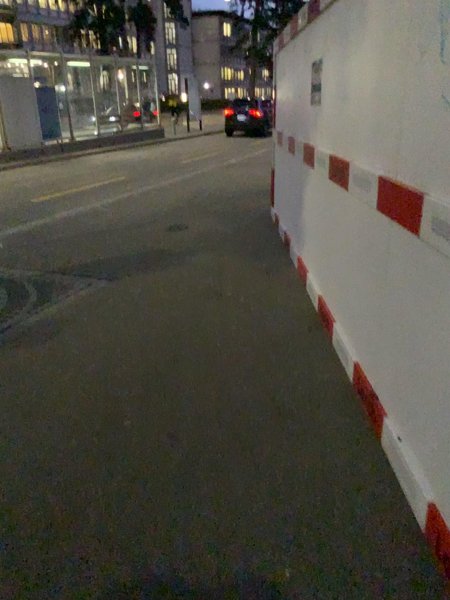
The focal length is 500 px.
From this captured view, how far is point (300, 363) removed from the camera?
2916 millimetres

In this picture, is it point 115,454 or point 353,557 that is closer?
point 353,557

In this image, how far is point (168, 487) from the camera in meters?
2.00

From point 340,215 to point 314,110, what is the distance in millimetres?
1076

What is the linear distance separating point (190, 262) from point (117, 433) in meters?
2.61

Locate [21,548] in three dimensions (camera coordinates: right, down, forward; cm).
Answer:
(-71, 89, 174)

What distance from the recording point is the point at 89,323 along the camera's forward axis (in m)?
3.56

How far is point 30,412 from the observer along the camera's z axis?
99.9 inches

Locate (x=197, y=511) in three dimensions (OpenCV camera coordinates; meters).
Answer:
(-0.10, 0.82, 1.88)

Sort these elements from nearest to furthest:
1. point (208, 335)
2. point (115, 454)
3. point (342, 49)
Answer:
point (115, 454), point (342, 49), point (208, 335)

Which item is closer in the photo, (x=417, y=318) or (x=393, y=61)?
(x=417, y=318)

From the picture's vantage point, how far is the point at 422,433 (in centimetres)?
178

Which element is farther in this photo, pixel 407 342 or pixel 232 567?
pixel 407 342

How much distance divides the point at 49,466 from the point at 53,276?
2.72 meters

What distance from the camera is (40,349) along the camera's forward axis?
3219 millimetres

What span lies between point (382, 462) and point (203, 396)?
0.94 m

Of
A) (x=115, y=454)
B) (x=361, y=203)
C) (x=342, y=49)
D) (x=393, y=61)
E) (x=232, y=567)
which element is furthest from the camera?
(x=342, y=49)

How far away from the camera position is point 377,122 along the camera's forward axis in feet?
7.11

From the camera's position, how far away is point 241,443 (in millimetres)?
2242

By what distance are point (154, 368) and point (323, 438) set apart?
111cm

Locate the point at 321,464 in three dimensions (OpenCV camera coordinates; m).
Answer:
(0.41, 0.72, 2.09)

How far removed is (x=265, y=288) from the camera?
408 cm

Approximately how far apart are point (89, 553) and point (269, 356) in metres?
1.57
